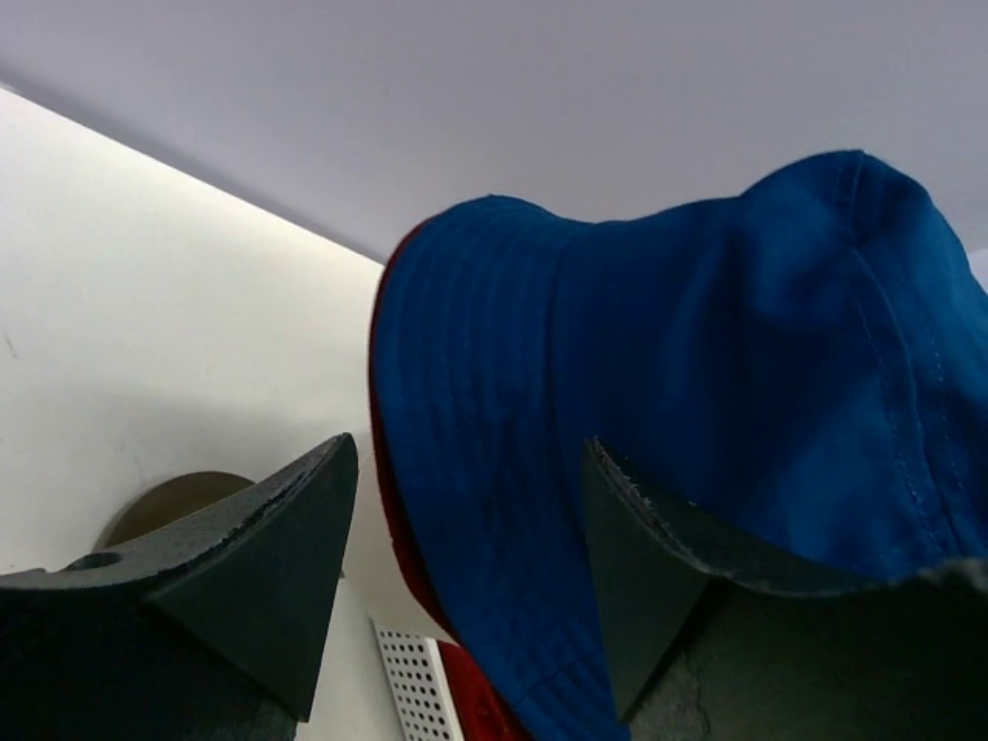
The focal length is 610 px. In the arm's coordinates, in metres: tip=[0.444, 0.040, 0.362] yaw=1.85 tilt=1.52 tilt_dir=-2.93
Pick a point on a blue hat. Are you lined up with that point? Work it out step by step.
Blue hat: at (695, 386)
Going straight down, the gripper lands at: (416, 467)
Offset right in the picture ≈ 0.021 m
Offset up in the picture ≈ 0.008 m
Picture right, in the arm's axes = (cos(yaw), sin(yaw)) = (cos(1.85), sin(1.85)) = (-0.276, 0.961)
Picture up, in the arm's axes = (-sin(yaw), cos(yaw)) = (-0.961, -0.276)
Move = offset right × picture right + offset up × picture up = 0.021 × (-0.276, 0.961) + 0.008 × (-0.961, -0.276) = (-0.013, 0.018) m
Target = tip + move = (0.444, 0.040) + (-0.013, 0.018) = (0.431, 0.058) m
Length of the move = √((-0.013)² + 0.018²) = 0.022 m
Lined up (within 0.02 m)? 0.022 ≥ 0.02, so no
